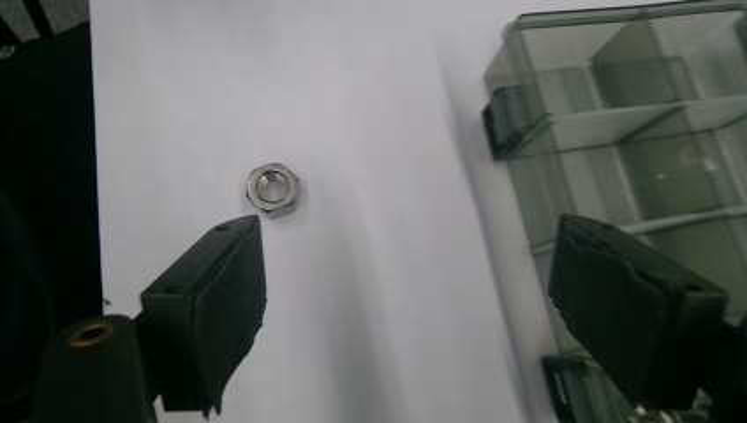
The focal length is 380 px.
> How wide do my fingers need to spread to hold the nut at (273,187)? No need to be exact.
1 inch
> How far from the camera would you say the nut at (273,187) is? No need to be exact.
7 inches
